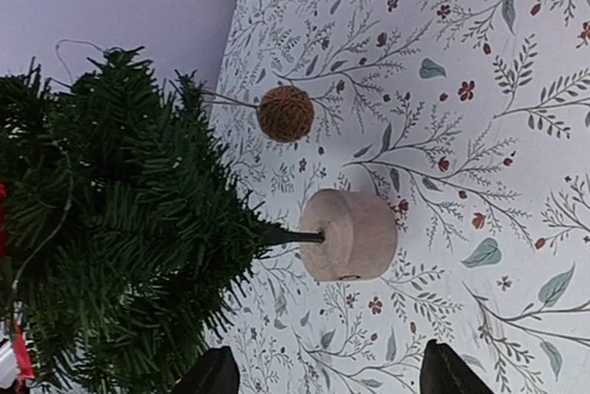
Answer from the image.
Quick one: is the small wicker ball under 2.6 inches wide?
Yep
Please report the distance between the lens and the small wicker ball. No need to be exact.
Roughly 14 inches
